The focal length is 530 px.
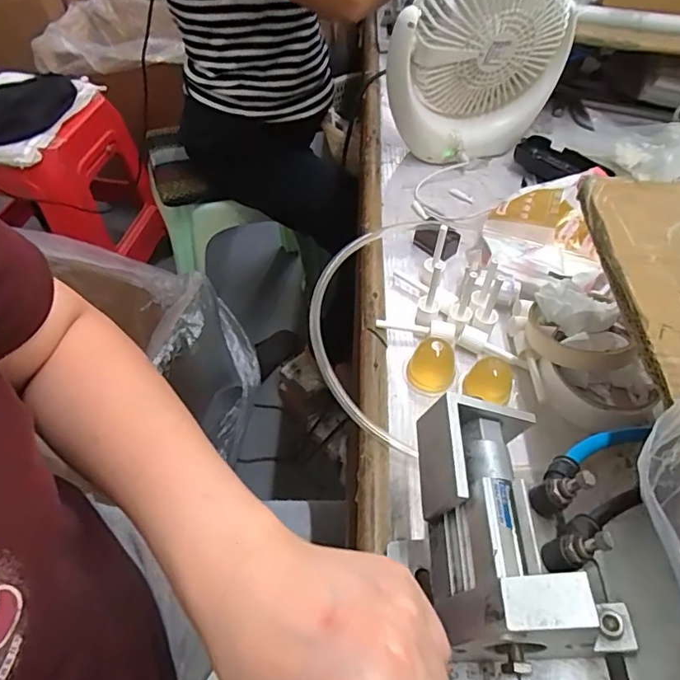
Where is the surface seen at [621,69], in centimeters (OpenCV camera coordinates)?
(43.3, -41.6, 76.9)

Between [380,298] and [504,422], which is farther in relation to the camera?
[380,298]

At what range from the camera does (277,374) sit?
1.218 meters

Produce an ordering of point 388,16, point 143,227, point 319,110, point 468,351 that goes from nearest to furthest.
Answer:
point 468,351 → point 388,16 → point 319,110 → point 143,227

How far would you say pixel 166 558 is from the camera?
0.232m

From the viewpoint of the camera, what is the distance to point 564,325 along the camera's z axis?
0.411 metres

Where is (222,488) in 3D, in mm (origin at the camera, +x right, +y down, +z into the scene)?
(-54, 68, 250)

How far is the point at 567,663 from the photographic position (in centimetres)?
26.2

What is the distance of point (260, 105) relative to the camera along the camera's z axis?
867mm

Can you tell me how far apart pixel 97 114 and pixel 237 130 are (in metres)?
0.526

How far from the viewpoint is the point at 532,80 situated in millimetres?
570

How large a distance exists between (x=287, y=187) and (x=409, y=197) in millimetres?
387

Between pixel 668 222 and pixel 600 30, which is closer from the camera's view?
pixel 668 222

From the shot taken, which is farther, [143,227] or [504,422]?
[143,227]

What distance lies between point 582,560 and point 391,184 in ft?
1.489

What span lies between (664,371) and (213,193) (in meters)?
0.886

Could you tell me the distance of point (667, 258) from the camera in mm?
303

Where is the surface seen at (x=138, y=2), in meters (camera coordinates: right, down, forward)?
(-0.629, -1.061, 1.618)

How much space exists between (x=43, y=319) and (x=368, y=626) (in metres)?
0.222

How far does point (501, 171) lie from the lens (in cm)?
61.0

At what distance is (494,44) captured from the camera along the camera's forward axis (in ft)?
1.664

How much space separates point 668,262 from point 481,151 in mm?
347

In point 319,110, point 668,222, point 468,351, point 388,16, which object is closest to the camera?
point 668,222
